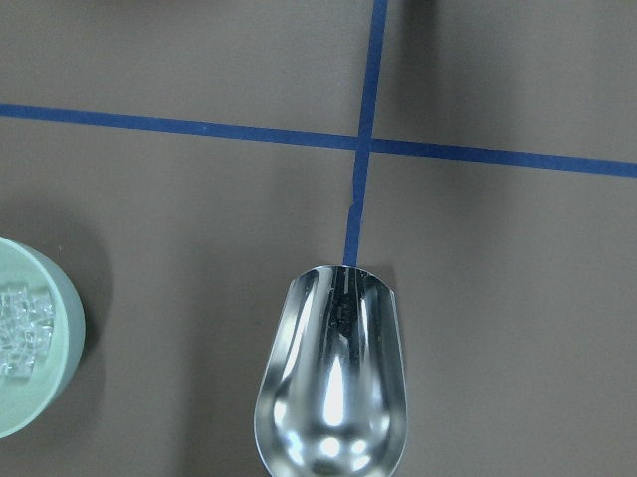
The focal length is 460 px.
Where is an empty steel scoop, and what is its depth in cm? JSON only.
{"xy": [334, 377], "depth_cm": 30.4}
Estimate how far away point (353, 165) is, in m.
0.337
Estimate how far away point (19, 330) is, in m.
0.349
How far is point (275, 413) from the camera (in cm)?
30.2
